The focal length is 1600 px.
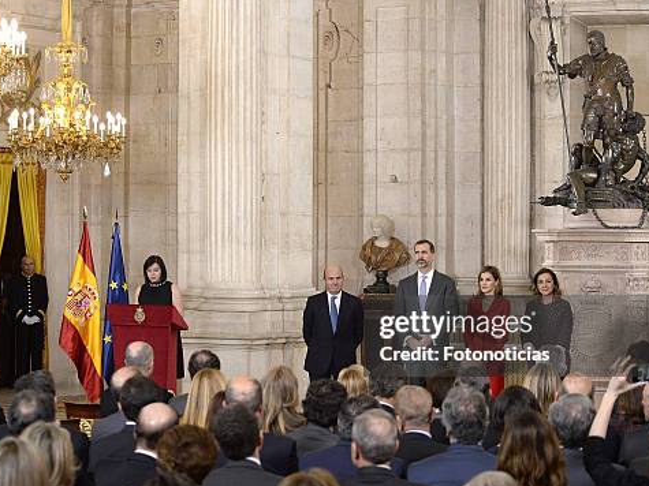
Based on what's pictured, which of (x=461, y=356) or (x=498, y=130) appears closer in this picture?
(x=461, y=356)

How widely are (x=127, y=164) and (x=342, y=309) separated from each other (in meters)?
8.79

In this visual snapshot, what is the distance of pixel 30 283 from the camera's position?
17.1 meters

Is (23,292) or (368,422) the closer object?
(368,422)

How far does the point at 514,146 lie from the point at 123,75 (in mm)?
5046

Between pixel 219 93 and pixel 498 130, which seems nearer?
pixel 219 93

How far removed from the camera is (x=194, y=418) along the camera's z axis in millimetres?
7301

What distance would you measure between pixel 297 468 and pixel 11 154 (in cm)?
1149

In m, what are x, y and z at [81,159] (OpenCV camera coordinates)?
(-2.48, -0.86, 16.23)

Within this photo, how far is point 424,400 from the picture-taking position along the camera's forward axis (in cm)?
671

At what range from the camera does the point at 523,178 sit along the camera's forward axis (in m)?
16.6

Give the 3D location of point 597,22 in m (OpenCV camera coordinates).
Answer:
(2.85, -2.30, 16.74)

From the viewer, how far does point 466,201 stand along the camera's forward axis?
17.2 metres

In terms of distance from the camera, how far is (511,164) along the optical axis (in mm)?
16580

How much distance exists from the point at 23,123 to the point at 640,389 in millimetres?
10070

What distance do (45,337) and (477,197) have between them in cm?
497

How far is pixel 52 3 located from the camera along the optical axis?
17.9 m

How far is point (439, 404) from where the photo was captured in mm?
8109

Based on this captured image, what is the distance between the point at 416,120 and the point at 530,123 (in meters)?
1.23

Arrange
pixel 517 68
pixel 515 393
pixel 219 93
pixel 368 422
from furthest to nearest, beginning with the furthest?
pixel 517 68 > pixel 219 93 > pixel 515 393 > pixel 368 422

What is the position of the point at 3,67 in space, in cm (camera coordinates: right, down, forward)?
(-260, -142, 1290)

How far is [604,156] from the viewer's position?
42.6 ft

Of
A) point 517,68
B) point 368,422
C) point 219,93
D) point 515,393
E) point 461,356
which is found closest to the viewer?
point 368,422
